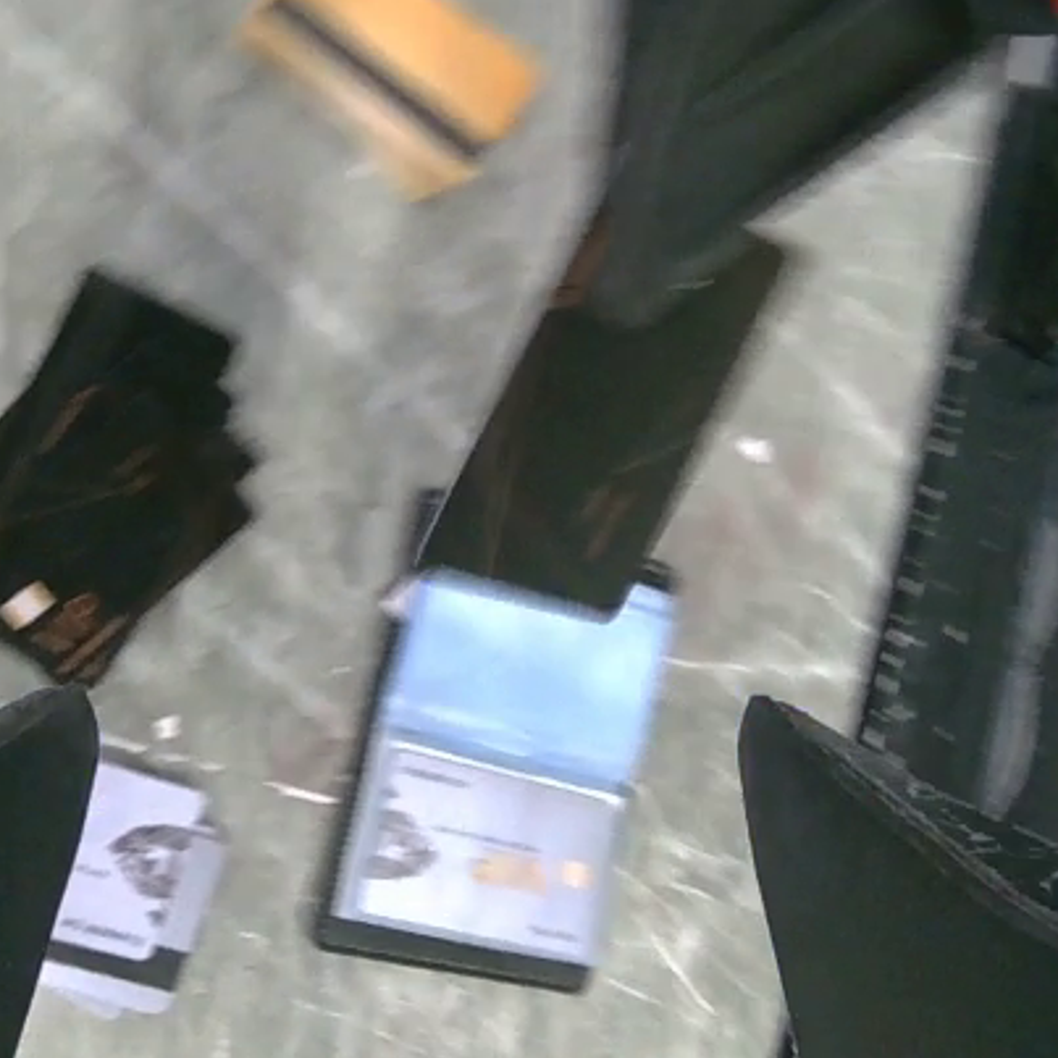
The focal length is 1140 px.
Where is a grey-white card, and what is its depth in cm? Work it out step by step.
Pixel: (111, 883)
Edge pixels: (105, 951), (154, 777)
Size in pixels = sqrt((154 - 105)^2 + (951 - 777)^2) = 181 px
Physical size: about 5.4 cm
Distance = focal length * physical size / size in pixels = 1140 * 5.4 / 181 = 34.0 cm
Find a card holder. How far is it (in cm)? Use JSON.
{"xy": [505, 775], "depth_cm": 39.3}
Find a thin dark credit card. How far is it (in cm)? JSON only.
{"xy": [597, 434], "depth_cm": 21.3}
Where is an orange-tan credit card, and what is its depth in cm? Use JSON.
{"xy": [392, 56], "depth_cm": 38.8}
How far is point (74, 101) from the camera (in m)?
0.364
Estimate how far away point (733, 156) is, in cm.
19.3
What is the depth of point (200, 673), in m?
0.368
